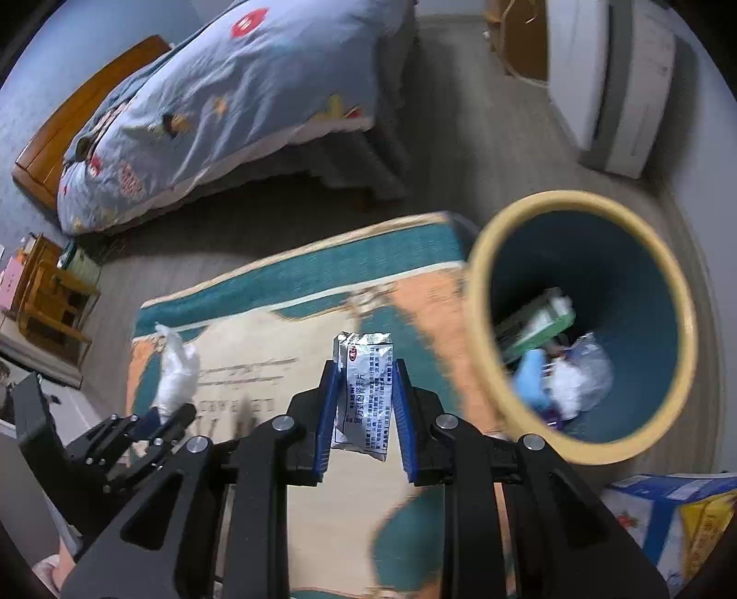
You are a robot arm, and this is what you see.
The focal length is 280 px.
| distance camera to the round waste bin at <479, 295> | 0.210m |
| distance camera to the spot at pixel <353, 443> | 0.112m |
| distance camera to the flat silver foil sachet at <366, 392> | 0.116m |
| distance camera to the spot at pixel <154, 449> | 0.141m |
